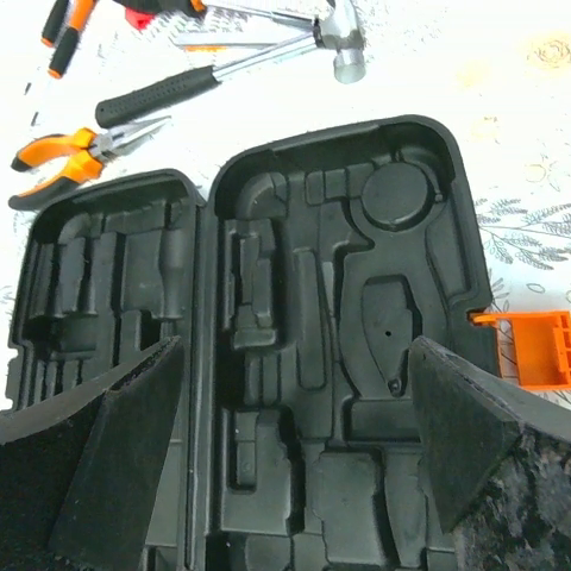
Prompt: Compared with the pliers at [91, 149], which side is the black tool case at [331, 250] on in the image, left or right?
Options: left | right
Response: right

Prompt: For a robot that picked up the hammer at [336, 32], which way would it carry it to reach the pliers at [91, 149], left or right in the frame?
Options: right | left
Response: left

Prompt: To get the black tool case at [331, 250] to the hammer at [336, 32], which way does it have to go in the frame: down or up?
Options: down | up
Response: up

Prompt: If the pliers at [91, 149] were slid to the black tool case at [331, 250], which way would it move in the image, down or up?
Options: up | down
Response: down

